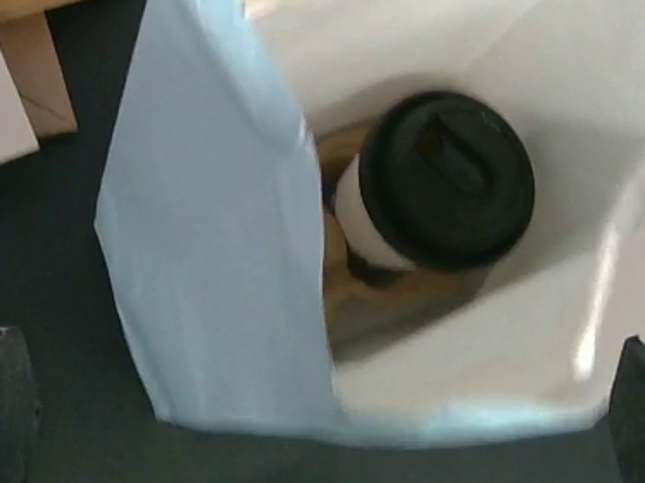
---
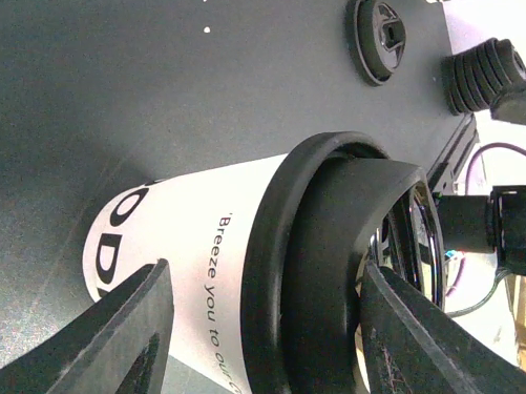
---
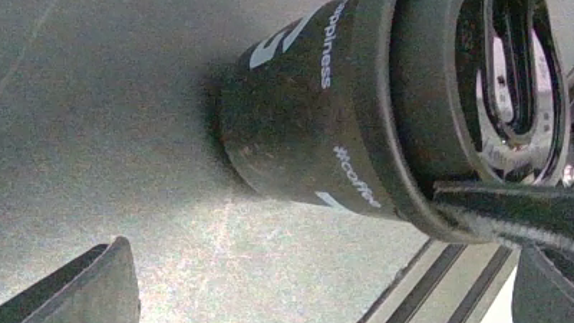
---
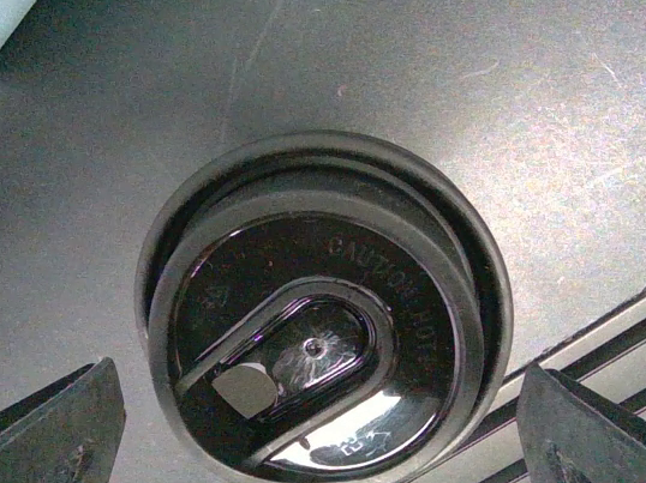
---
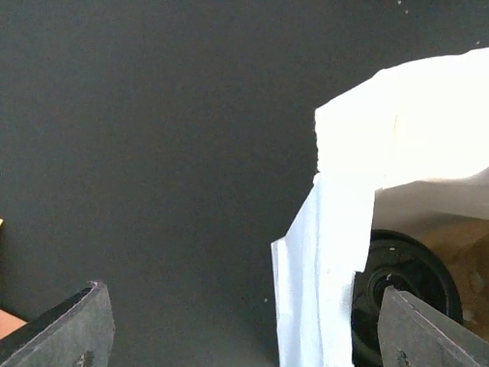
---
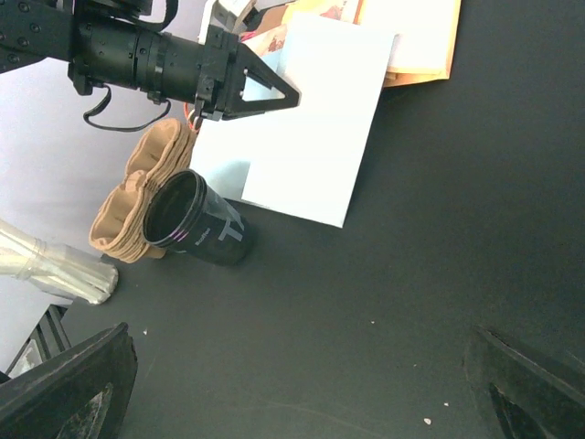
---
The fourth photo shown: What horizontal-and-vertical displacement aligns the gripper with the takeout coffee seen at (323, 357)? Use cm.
right: 0.1 cm, up: 0.2 cm
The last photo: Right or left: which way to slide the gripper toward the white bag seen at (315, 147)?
right
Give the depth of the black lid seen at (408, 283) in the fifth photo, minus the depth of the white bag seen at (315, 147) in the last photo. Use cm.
-16.6 cm
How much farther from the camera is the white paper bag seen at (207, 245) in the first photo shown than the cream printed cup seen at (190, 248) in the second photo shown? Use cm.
8.7 cm
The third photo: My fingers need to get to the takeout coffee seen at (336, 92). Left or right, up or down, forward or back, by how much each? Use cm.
right: 0.2 cm, up: 0.5 cm, forward: 6.0 cm
